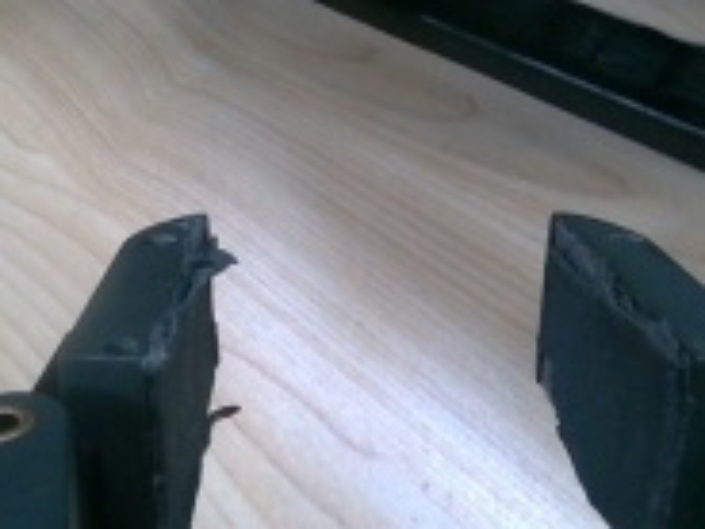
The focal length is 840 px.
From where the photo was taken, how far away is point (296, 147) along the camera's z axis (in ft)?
0.818

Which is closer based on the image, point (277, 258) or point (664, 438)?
point (664, 438)

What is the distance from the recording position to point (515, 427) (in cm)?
19.1

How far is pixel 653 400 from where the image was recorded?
7.6 centimetres

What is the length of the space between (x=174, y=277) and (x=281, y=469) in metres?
0.121

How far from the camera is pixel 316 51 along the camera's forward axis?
10.64 inches

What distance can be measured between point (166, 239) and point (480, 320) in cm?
12.5

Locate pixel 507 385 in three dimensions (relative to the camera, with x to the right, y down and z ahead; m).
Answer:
(0.036, 0.028, 0.197)

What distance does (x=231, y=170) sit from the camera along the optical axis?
250 millimetres

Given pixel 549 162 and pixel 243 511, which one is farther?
pixel 549 162

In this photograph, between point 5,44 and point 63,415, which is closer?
point 63,415

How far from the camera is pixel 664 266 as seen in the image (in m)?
0.087

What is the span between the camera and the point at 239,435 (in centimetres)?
20.3

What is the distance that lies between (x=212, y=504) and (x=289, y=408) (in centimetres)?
2.9

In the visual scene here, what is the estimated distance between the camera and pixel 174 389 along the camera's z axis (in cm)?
7.6

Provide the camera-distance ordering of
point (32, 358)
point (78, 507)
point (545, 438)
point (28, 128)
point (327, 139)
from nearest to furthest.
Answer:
point (78, 507)
point (545, 438)
point (32, 358)
point (327, 139)
point (28, 128)

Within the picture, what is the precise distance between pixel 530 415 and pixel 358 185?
82 mm

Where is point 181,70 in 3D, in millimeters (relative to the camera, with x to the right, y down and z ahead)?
(-58, -66, 278)

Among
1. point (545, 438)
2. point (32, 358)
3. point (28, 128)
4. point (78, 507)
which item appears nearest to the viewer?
point (78, 507)

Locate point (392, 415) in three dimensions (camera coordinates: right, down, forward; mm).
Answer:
(9, 35, 198)

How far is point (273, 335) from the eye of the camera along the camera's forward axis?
216 millimetres

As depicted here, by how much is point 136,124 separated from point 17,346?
82mm

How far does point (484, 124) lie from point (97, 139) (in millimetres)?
125
